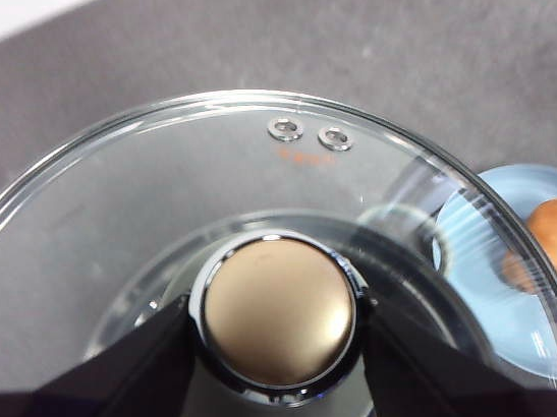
What's the distance to the spot at pixel (x=403, y=52) from the camera position? Reply in plain English.
Close to 22.1 in.

I want to know how far the spot at pixel (x=513, y=98) is from the camera. Reply in plain English.
About 20.9 in from the camera.

Is the spot at pixel (x=295, y=321) at less than 2 in from the camera? (Y/N)
N.

Q: distance between the spot at pixel (x=295, y=321) and the spot at pixel (x=252, y=412)? Reply in plain English.
Roughly 1.0 in in a straight line.

Camera distance of the spot at pixel (x=515, y=48)? Reply in plain English.
Close to 22.2 in.

